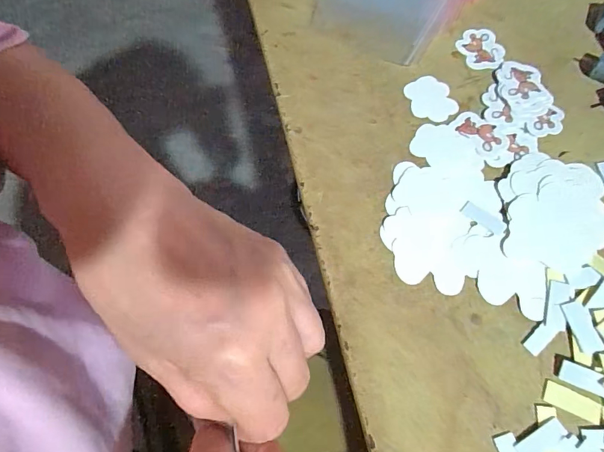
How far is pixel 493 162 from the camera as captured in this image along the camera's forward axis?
0.28m

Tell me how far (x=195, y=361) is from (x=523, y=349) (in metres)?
0.19

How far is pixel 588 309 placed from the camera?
0.772 ft

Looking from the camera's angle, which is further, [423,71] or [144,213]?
[423,71]

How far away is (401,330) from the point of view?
242 millimetres

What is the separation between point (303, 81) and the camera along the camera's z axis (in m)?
0.32

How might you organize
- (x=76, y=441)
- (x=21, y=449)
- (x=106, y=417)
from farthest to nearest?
(x=106, y=417) → (x=76, y=441) → (x=21, y=449)

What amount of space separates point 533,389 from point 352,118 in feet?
0.68

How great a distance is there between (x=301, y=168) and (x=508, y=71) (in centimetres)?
17.6

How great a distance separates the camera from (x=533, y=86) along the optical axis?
0.30 m

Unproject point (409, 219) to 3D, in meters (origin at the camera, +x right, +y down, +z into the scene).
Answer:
(0.071, -0.004, 0.269)

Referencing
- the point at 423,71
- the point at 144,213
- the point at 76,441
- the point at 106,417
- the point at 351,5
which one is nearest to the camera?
the point at 144,213

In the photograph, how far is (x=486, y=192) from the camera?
274mm

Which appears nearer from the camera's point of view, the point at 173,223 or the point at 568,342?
the point at 173,223

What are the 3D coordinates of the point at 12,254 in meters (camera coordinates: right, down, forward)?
(-0.186, 0.018, 0.264)

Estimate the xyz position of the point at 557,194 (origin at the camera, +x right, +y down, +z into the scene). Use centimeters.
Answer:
(16.6, -2.0, 26.5)

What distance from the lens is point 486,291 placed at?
0.25 metres

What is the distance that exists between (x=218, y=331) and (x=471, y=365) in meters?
0.16

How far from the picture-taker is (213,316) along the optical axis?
0.15m

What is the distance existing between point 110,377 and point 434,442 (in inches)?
8.28

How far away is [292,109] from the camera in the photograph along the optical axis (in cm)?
30.9

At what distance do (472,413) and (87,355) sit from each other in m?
0.24

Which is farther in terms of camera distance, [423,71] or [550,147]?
[423,71]
